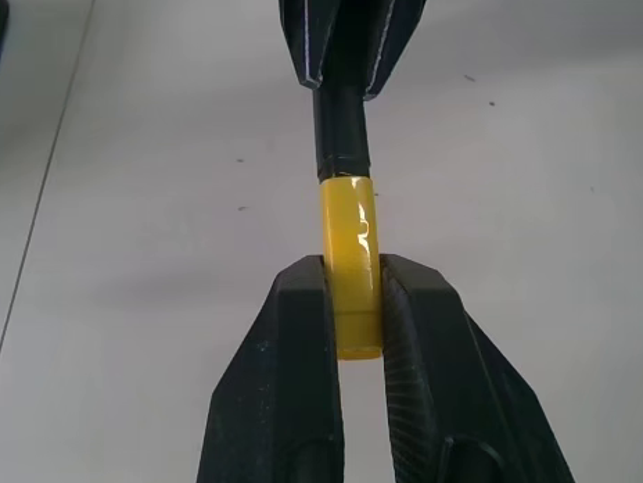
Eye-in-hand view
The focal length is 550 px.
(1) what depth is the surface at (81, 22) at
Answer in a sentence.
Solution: It's about 330 mm away.
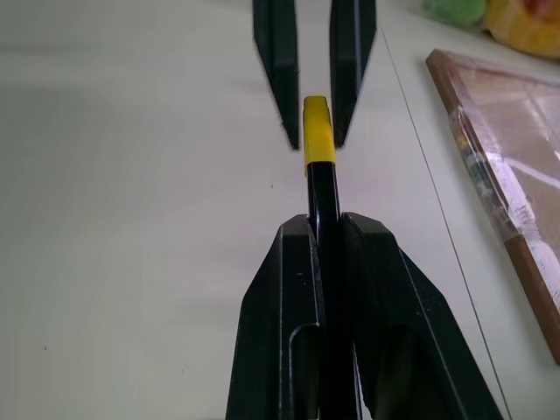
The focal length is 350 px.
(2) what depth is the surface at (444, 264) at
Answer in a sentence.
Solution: It's about 259 mm away.
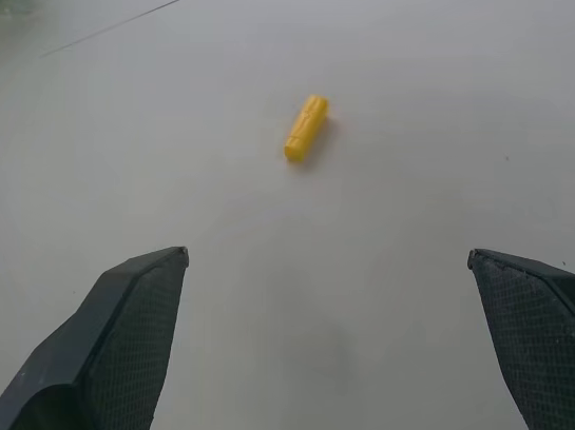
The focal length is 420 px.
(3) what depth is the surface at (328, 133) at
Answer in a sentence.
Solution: It's about 204 mm away.
